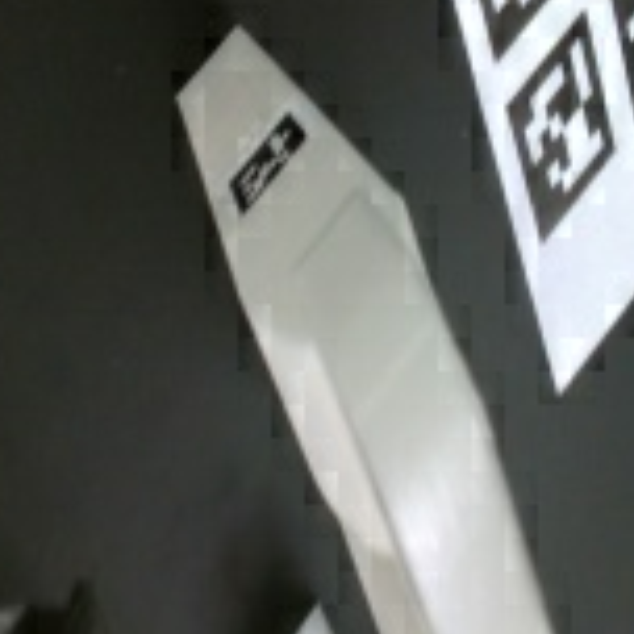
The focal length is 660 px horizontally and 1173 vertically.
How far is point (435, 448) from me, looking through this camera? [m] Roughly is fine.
Roughly 0.08 metres.

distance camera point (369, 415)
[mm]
Roughly 79 millimetres.

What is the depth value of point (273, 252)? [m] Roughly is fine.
Roughly 0.15 metres.

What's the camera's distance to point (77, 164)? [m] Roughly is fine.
Roughly 0.26 metres.

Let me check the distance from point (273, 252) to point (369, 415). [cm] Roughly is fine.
Roughly 7 centimetres.

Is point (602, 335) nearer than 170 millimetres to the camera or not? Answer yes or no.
No.

